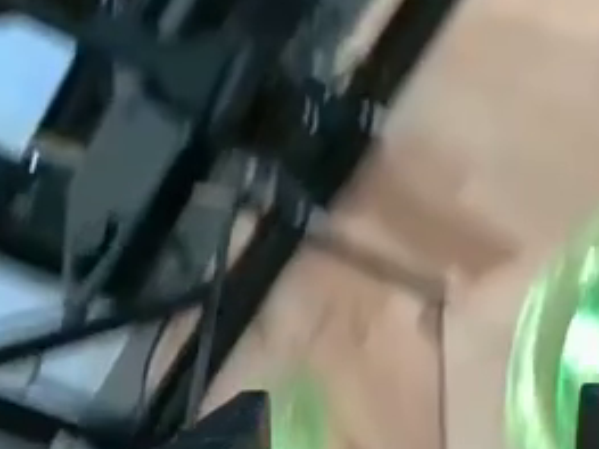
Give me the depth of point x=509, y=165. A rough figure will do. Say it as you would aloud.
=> Fifty centimetres.
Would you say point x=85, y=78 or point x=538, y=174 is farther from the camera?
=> Point x=85, y=78.
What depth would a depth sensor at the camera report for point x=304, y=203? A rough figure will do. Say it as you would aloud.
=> Seventy centimetres.
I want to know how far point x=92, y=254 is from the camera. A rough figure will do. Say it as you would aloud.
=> One hundred six centimetres.
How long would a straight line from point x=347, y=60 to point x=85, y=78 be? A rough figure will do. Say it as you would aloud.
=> Two hundred sixty-four centimetres.
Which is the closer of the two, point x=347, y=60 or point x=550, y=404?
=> Point x=550, y=404.
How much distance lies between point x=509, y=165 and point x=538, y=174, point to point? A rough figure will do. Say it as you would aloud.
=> Three centimetres.
